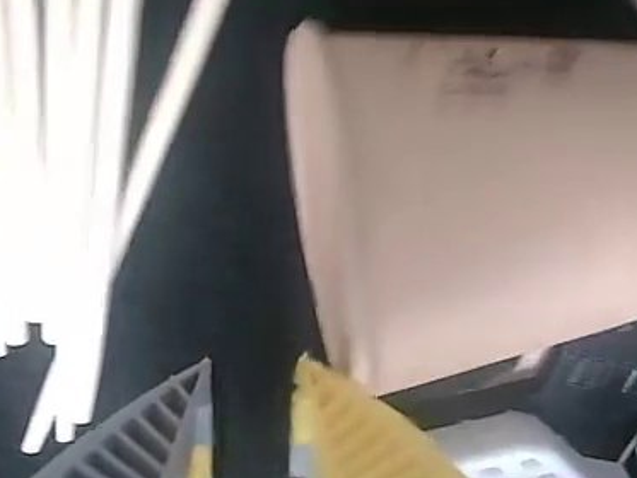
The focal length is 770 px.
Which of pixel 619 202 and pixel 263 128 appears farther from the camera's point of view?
pixel 263 128

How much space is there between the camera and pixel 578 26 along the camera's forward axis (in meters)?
0.180

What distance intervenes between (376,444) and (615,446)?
15.5 cm

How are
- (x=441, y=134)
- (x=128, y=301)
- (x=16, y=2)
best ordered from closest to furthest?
(x=441, y=134) < (x=16, y=2) < (x=128, y=301)

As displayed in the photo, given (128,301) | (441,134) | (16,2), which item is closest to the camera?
(441,134)

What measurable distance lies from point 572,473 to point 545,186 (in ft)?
0.394

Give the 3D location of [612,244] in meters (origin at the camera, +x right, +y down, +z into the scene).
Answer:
(0.055, 0.001, 0.147)

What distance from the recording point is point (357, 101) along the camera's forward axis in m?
0.136

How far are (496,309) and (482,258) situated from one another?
11mm

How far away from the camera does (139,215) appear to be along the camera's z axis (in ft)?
0.639

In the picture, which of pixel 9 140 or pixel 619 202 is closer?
pixel 619 202

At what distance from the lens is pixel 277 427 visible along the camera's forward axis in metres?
0.228

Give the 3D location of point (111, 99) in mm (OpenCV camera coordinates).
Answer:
(-48, -32, 180)

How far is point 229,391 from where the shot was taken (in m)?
0.221

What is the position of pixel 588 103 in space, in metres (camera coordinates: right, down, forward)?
(0.049, -0.025, 0.144)

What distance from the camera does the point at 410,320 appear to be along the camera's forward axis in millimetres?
141

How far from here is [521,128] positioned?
141 millimetres

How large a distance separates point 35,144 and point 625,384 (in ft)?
0.574

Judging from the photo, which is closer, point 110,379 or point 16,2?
point 16,2

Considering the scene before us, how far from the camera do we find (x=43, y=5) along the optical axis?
0.170 meters

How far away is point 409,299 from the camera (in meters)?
0.140

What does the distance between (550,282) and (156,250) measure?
101 mm

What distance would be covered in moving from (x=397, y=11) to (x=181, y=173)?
0.207 ft
